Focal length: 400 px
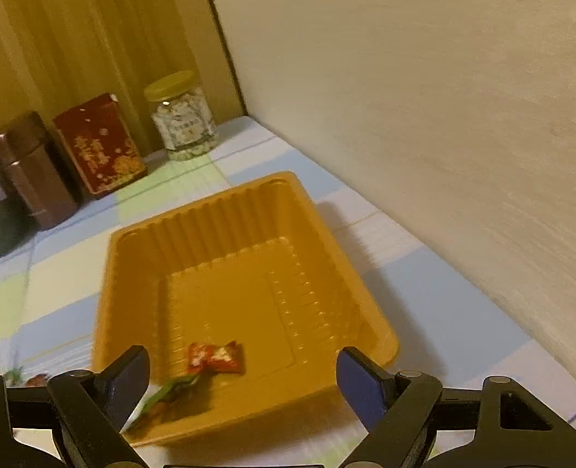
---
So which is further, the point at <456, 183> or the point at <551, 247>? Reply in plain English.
Seen from the camera, of the point at <456, 183> and the point at <551, 247> the further one is the point at <456, 183>.

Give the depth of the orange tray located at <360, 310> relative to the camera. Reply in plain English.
Along the camera's viewing axis, the orange tray located at <360, 310> is 0.27 m out.

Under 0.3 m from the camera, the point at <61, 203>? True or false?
False

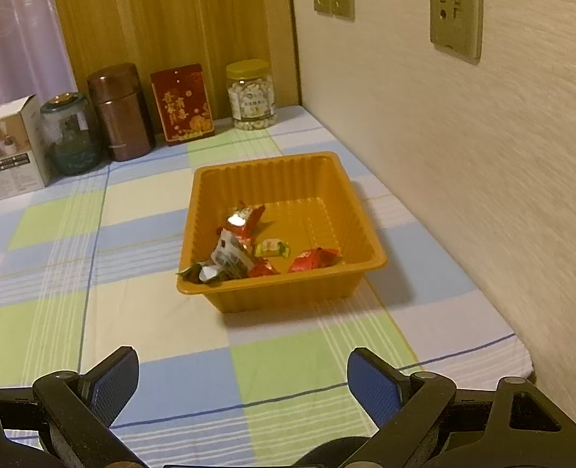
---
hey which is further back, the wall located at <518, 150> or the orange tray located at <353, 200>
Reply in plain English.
Between the wall located at <518, 150> and the orange tray located at <353, 200>, the greater distance from the camera belongs to the orange tray.

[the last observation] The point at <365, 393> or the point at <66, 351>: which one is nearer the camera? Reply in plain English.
Looking at the point at <365, 393> and the point at <66, 351>, the camera sits closer to the point at <365, 393>.

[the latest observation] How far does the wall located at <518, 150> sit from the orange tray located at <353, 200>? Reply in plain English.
As the crow flies, the orange tray located at <353, 200> to the wall located at <518, 150> is 0.21 m.

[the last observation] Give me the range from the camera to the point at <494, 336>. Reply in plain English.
By my estimate, the point at <494, 336> is 0.39 m from the camera.

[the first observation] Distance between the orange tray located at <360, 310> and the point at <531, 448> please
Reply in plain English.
The straight-line distance between the orange tray located at <360, 310> and the point at <531, 448> is 0.21 m.

